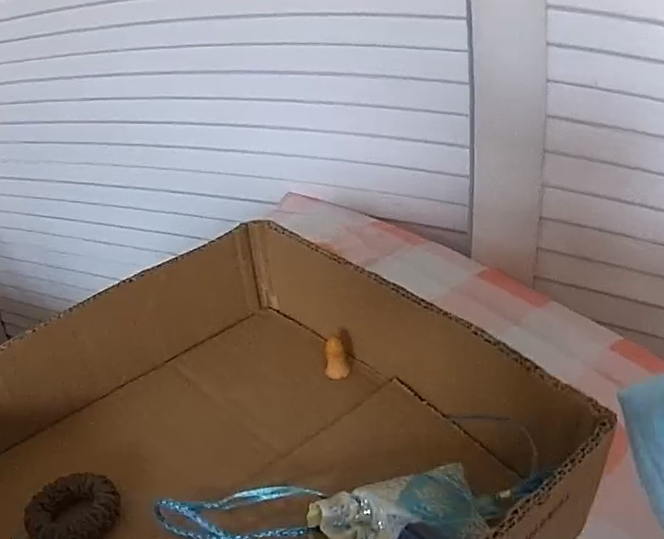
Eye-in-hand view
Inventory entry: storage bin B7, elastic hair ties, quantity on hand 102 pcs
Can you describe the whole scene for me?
A shallow open cardboard box sits on a pink and white checked cloth, with white slatted panels behind it. Inside are a dark fabric-like ring, a small orange peg-shaped object and a shiny blue-green pouch-like item with cords. Something light blue pokes in at the right edge.
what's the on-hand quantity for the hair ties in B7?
102 pcs
In the actual world, point x=341, y=234 is how far from the cardboard box at x=552, y=533 (cm)?
31.9
Please compute the straight-line distance between point x=218, y=210 and point x=209, y=395. Give it in cm.
31.2
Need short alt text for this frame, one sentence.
An open box with a few small items inside, set on a checkered cloth.
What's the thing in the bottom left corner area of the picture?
A dark brown ring, looks like a scrunchie
